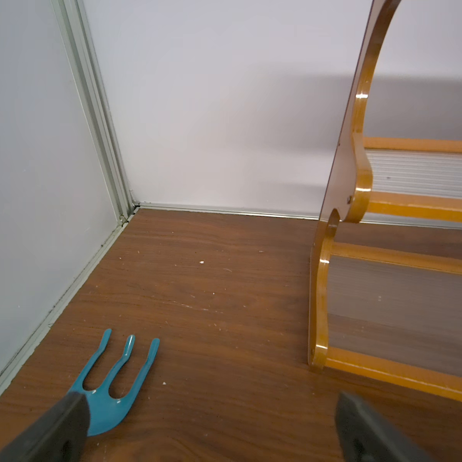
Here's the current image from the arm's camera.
Seen from the wrist camera, the blue fork at 109,384 is offset from the fingertips by ten centimetres to the left.
To be level with the blue fork at 109,384, the gripper must still advance eleven centimetres.
